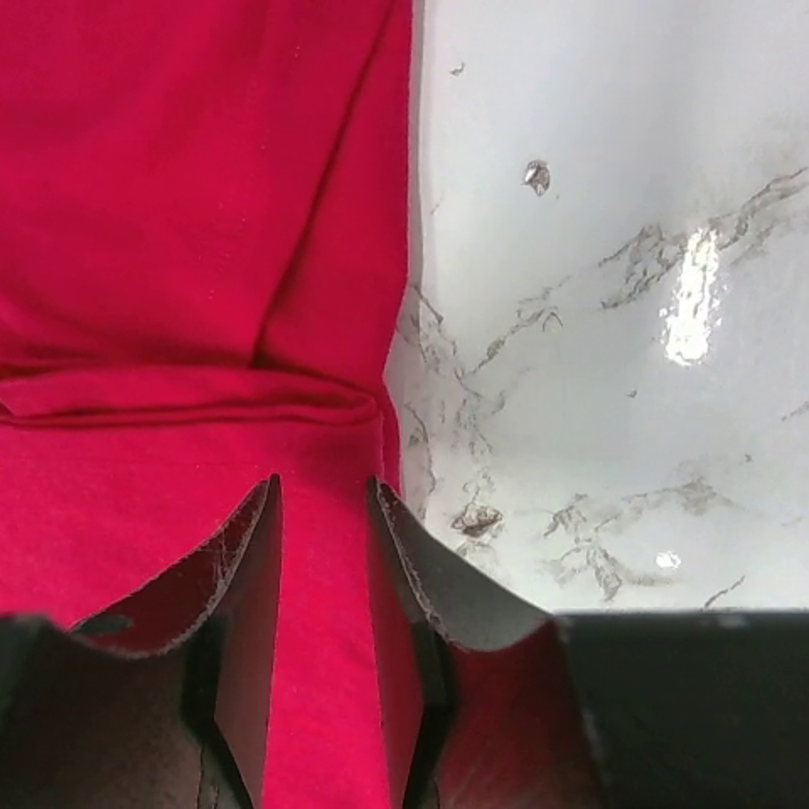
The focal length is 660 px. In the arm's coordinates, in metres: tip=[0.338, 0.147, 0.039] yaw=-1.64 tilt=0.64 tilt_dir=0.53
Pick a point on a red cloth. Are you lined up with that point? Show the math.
Red cloth: at (107, 226)
Where the gripper would land if lowered straight down: (350, 466)
Error right in the image: about -0.066 m
Error up in the image: about 0.057 m
Image right, in the arm's axes = (cos(yaw), sin(yaw)) = (cos(-1.64), sin(-1.64)) = (-0.069, -0.998)
Image up, in the arm's axes = (-sin(yaw), cos(yaw)) = (0.998, -0.069)
Move = error right * image right + error up * image up = -0.066 * (-0.069, -0.998) + 0.057 * (0.998, -0.069) = (0.061, 0.062) m
Goal = tip + move = (0.338, 0.147) + (0.061, 0.062) = (0.399, 0.209) m
Distance to move = sqrt(0.061^2 + 0.062^2) = 0.087 m
Lined up (within 0.02 m)? 0.087 >= 0.02, so no
